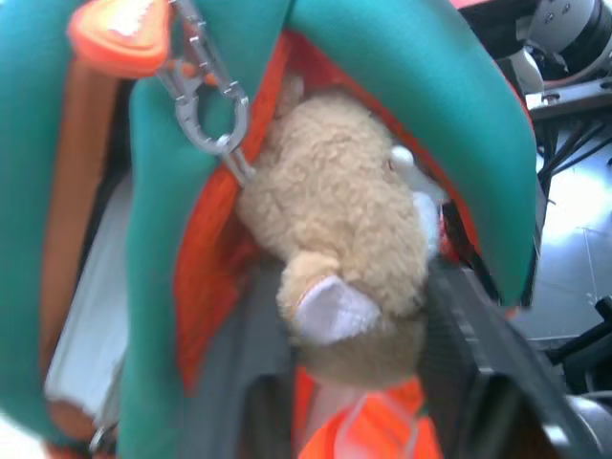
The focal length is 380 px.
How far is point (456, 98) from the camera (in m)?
0.08
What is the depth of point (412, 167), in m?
0.08
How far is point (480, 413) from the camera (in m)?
0.06
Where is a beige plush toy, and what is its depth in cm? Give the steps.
Pixel: (326, 205)
Endpoints: (283, 89), (391, 384)
Apparent size = √((391 − 283)² + (384 − 89)²) = 314 px
Physical size ≈ 6.8 cm
Distance = focal length × physical size / apparent size = 380 × 6.8 / 314 = 8.2 cm
